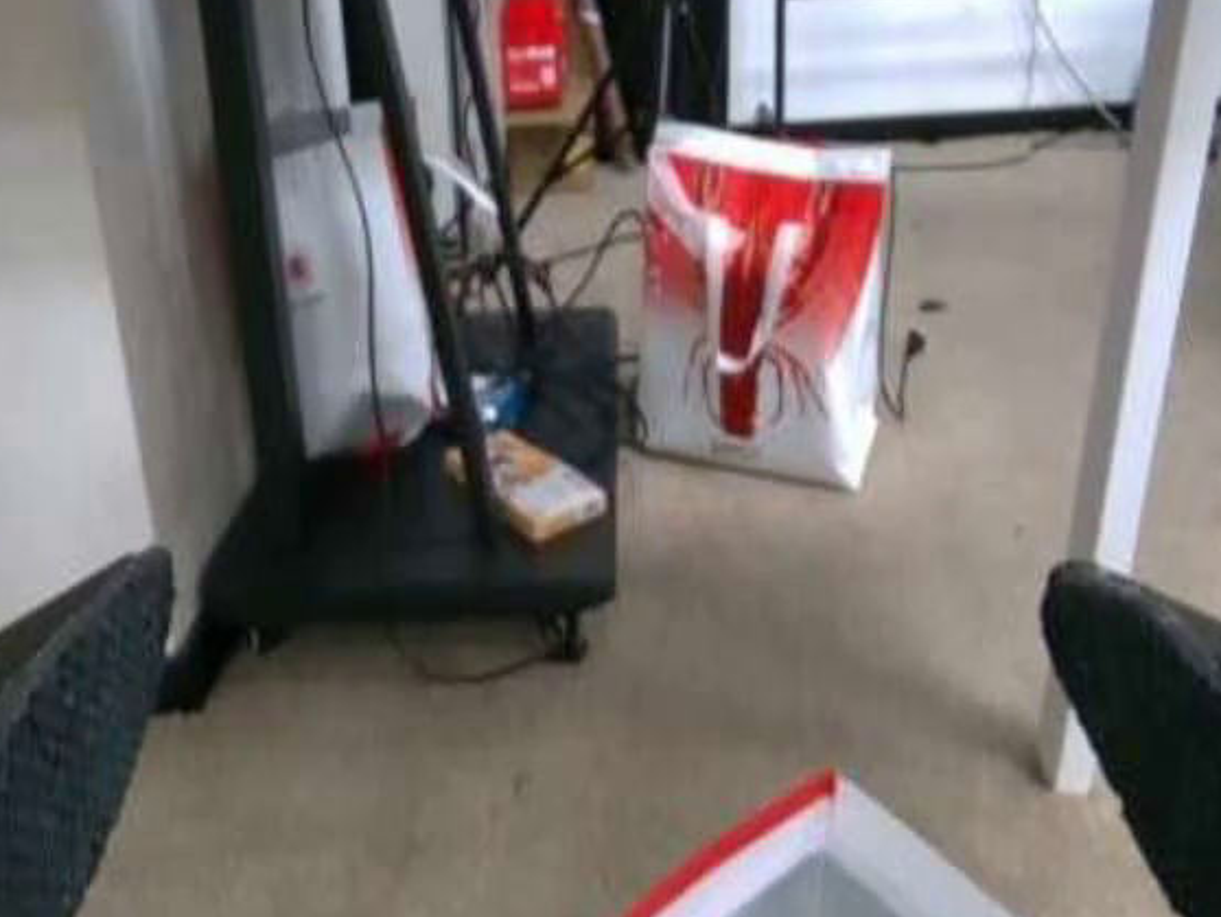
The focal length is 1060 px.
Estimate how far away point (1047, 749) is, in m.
0.855
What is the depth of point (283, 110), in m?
1.063
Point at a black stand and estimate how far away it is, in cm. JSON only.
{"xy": [346, 537], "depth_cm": 108.0}
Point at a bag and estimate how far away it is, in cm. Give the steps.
Position in the image: (762, 274)
Opposite edges: (643, 299), (881, 313)
Apparent size = √((881 - 643)² + (313 - 299)²) = 238 px
True size ≈ 27.6 cm
Depth = focal length × true size / apparent size = 1060 × 27.6 / 238 = 122.9 cm
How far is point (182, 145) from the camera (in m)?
0.995
